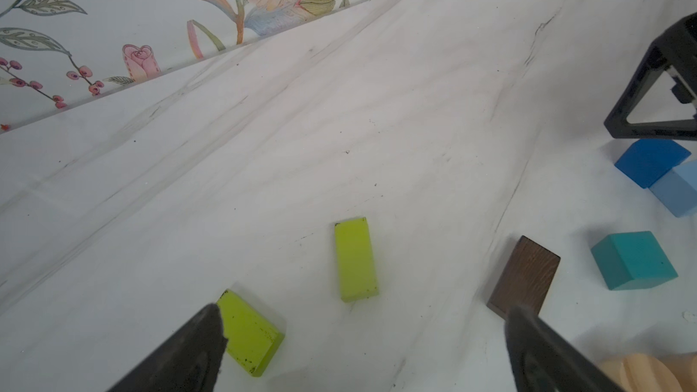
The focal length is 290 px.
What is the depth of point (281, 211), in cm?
29.4
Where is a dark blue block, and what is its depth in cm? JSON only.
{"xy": [650, 157], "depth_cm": 24.4}
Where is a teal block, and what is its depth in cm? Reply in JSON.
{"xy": [630, 257], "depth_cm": 20.2}
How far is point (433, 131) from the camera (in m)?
0.33
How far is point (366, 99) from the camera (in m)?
0.37
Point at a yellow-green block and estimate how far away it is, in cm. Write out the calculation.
Location: (356, 259)
Edge pixels: (338, 262), (372, 257)
Apparent span = sqrt((372 - 338)^2 + (262 - 257)^2) = 34 px
True span: about 2.9 cm
Depth = focal length * true span / apparent span = 290 * 2.9 / 34 = 24.7 cm
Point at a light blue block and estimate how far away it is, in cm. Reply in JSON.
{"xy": [693, 186], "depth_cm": 22.4}
